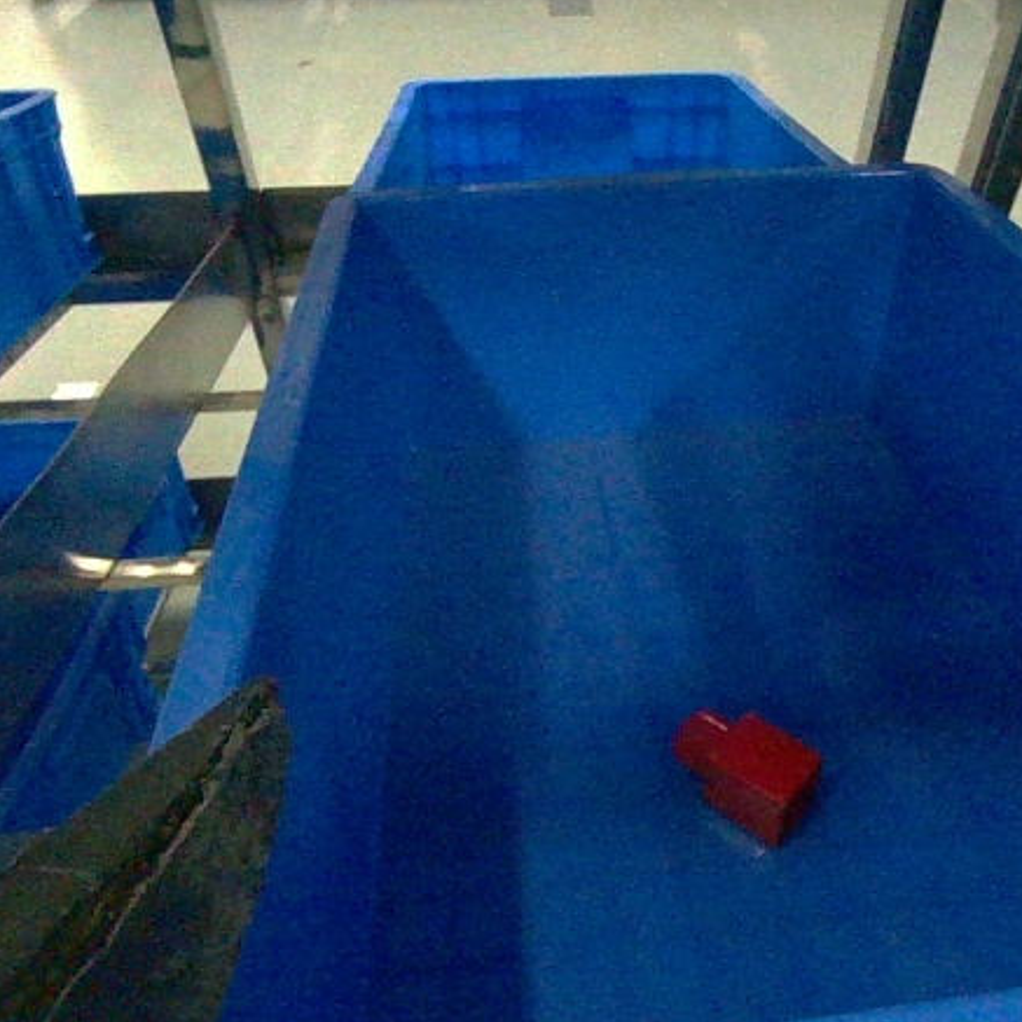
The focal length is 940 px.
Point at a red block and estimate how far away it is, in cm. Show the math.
Location: (754, 770)
Endpoints: (680, 725), (803, 806)
Size in the image = √((803 - 680)² + (806 - 725)²) = 147 px
True size ≈ 5.9 cm
Distance = focal length · true size / size in the image = 940 · 5.9 / 147 = 37.7 cm
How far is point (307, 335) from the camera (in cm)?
38.9
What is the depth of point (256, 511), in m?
0.291
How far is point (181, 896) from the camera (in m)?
0.078
